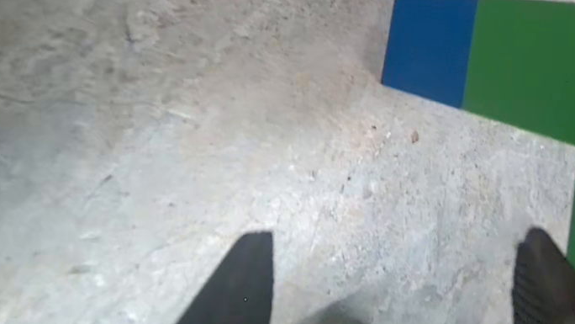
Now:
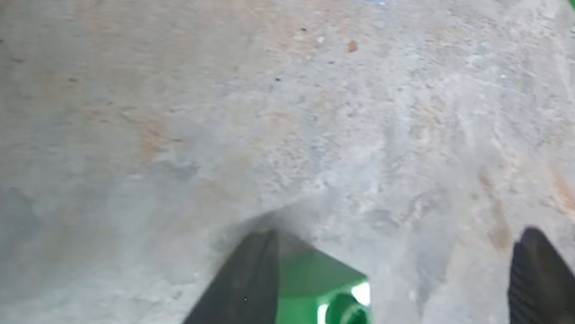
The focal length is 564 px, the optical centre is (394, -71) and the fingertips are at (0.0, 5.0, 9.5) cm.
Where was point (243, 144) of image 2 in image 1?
[317, 243]
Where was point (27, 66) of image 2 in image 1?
[132, 198]
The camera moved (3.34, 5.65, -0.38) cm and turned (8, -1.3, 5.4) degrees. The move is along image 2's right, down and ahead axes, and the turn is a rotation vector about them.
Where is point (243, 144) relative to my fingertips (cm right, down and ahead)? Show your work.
Match in image 1: (317, 243)
Lens distortion: small
Without the rotation = (317, 243) rotated by (-8, 1.3, -5.4) degrees = (360, 361)
Parallax in y = 361 - 144 = 217 px
Pixels from centre = 361 - (-71) = 432 px
Depth = (focal length * move down - pixels from centre * move ahead) / parallax = (564 * 5.65 - 432 * (-0.38)) / 217 = (3186.6 - (-164.16)) / 217 = 3350.76 / 217 = 15.4 cm
Right of the camera ≈ -4.1 cm
Down from the camera ≈ 5.5 cm
Offset = (right, down, depth) - fingertips = (-4.1, 5.5, 15.4) - (0.0, 5.0, 9.5) = (-4.1, 0.5, 5.9) cm
Between the fingers? no
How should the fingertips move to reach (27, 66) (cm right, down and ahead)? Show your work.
Match in image 1: (132, 198)
Lens distortion: small
Without the rotation = (132, 198) rotated by (-8, 1.3, -5.4) degrees = (158, 324)
Parallax in y = 324 - 66 = 258 px
Pixels from centre = 324 - (-71) = 395 px
Depth = (focal length * move down - pixels from centre * move ahead) / parallax = (564 * 5.65 - 395 * (-0.38)) / 258 = (3186.6 - (-150.1)) / 258 = 3336.7 / 258 = 12.9 cm
Right of the camera ≈ -8.4 cm
Down from the camera ≈ 2.9 cm
Offset = (right, down, depth) - fingertips = (-8.4, 2.9, 12.9) - (0.0, 5.0, 9.5) = (-8.4, -2.1, 3.4) cm
Between the fingers? no
